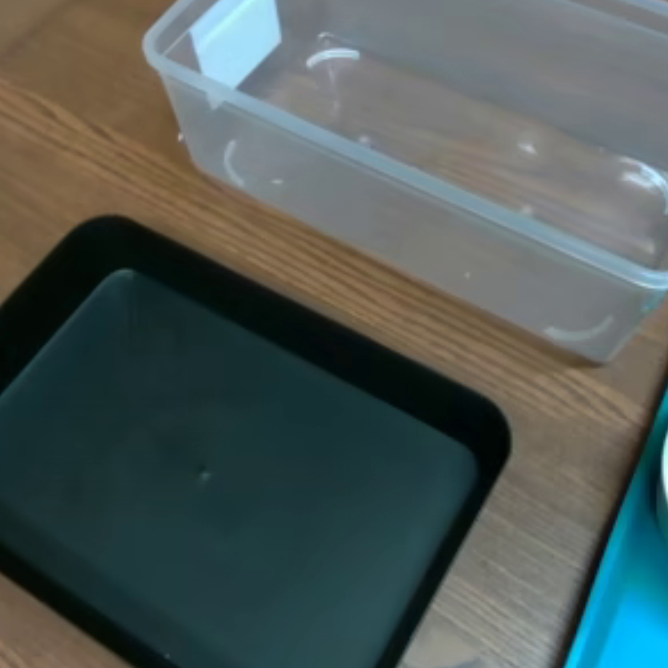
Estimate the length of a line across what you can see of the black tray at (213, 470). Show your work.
Physical size ≈ 19.3 cm
Edge pixels: (93, 634), (275, 293)
Size in the image = √((275 − 93)² + (634 − 293)²) = 387 px
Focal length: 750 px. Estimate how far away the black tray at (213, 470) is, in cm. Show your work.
Depth = focal length × physical size / size in the image = 750 × 19.3 / 387 = 37.4 cm
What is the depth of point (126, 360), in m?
0.42
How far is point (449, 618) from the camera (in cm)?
35.1
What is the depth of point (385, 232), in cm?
41.8
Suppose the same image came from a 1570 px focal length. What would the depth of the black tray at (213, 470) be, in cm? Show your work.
Depth = focal length × physical size / size in the image = 1570 × 19.3 / 387 = 78.3 cm
